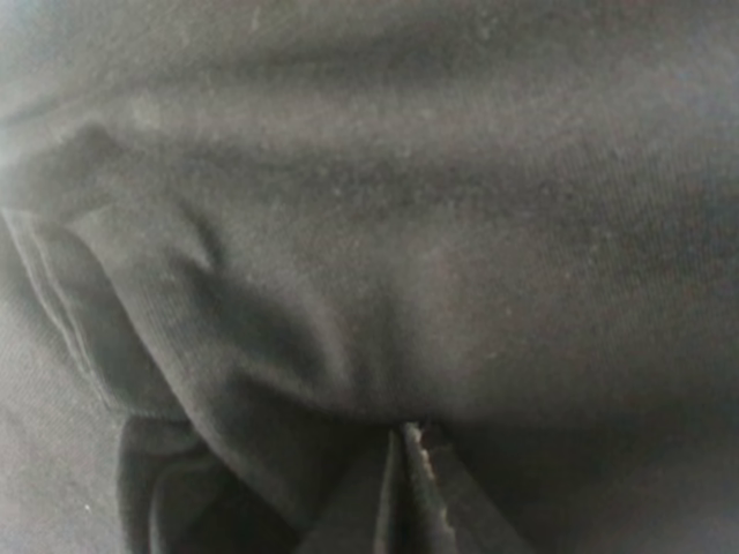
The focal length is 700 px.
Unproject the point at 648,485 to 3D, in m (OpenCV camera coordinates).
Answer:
(0.044, 0.034, 0.113)

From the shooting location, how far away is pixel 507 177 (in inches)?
4.01

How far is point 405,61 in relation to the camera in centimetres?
10.2

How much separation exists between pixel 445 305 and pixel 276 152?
0.04 m

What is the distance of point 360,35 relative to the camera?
104 mm

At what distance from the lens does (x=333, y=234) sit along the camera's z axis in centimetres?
10.9

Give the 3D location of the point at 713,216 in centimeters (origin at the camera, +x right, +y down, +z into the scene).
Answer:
(4.9, -0.8, 10.0)

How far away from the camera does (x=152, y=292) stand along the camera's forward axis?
114 millimetres

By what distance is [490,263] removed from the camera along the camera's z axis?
10.7 cm

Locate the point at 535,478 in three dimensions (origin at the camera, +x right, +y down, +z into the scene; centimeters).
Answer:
(2.7, 3.3, 11.5)

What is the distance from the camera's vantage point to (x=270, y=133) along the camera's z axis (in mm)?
104

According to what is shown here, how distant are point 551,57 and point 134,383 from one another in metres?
0.09

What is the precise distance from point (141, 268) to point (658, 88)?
82 millimetres

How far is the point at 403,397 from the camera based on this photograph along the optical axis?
115 mm

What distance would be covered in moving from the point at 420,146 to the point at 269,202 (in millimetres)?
25

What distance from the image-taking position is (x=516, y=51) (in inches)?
3.93

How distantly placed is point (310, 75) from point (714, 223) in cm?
6.2

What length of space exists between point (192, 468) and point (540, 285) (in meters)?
0.07
